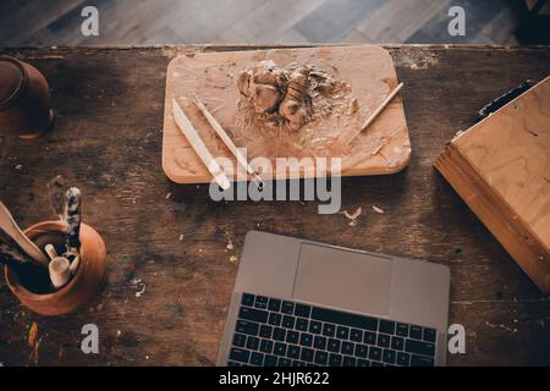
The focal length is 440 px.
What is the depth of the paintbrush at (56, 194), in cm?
82.3
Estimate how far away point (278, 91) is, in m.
0.94
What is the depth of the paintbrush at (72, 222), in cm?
74.8
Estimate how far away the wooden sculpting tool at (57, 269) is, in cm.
78.7
